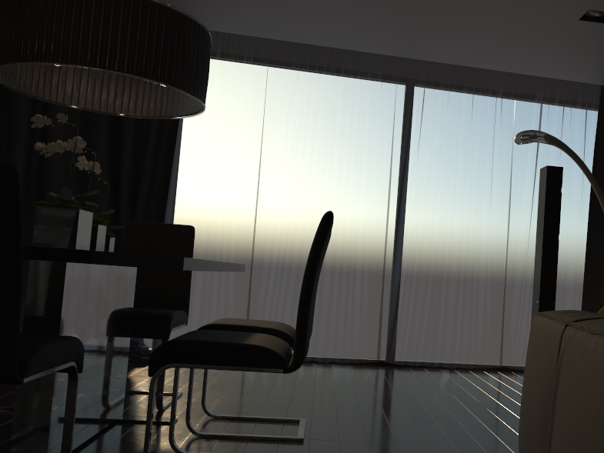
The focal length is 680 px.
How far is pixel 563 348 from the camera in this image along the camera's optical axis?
68.1 inches

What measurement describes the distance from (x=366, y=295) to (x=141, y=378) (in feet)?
6.60

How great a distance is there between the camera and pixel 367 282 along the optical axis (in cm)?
571

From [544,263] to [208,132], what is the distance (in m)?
3.52

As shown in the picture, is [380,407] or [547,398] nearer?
[547,398]

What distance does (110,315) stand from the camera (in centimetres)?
302

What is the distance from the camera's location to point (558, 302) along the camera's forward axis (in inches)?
227

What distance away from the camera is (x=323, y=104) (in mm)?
5796

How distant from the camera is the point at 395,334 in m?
5.68

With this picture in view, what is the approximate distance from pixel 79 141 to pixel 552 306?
205 cm

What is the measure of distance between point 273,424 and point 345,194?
2.79m

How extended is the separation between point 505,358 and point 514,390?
1071 mm

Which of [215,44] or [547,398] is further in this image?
[215,44]

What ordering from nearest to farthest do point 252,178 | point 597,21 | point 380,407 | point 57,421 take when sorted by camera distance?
1. point 57,421
2. point 380,407
3. point 597,21
4. point 252,178

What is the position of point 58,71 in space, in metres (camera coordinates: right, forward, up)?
(-0.90, 2.71, 0.58)

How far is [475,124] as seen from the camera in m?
5.88

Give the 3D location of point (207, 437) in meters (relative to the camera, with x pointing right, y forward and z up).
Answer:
(-0.40, 3.01, -0.91)

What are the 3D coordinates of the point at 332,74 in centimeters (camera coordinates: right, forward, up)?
(26, 577, 129)

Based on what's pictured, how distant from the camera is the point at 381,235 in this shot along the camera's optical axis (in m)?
5.73

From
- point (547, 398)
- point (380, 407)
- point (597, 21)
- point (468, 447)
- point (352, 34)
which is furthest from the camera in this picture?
point (352, 34)

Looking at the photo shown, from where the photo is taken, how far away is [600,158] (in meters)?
5.55

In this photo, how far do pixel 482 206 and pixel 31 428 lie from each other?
4279 millimetres

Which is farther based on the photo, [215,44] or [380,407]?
[215,44]
